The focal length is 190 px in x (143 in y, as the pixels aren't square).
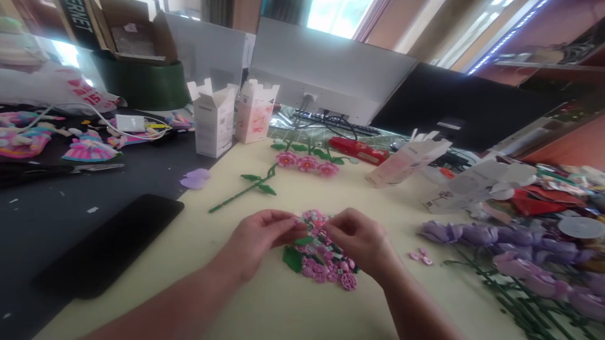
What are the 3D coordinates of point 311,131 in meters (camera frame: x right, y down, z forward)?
(0.036, -0.217, 0.769)

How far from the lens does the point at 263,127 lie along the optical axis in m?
0.559

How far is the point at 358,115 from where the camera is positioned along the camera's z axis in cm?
75.2

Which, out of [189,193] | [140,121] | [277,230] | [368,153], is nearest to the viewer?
[277,230]

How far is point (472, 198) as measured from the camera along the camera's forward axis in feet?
1.590

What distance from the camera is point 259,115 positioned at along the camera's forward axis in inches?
19.82

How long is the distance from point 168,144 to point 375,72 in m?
0.729

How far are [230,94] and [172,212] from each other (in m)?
0.319

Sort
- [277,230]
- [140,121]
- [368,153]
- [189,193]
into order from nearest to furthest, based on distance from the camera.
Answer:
[277,230], [189,193], [140,121], [368,153]

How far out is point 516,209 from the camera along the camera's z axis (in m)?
0.566

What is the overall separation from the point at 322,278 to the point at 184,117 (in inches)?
23.90

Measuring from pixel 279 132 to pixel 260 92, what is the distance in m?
0.252

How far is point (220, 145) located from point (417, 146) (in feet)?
1.543

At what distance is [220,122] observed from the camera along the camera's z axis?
389mm

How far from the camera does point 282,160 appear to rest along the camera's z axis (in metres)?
0.493

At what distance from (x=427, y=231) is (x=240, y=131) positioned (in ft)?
1.874

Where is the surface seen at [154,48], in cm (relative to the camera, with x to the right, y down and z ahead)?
(-50.6, -55.3, 55.8)

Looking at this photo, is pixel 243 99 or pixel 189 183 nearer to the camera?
pixel 189 183

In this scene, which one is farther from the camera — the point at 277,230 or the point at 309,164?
the point at 309,164

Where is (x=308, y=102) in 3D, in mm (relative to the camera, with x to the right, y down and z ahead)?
(22, -353, 709)

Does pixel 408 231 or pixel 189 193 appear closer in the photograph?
pixel 189 193

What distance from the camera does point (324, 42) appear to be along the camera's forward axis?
580 millimetres

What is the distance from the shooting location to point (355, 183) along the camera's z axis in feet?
1.803
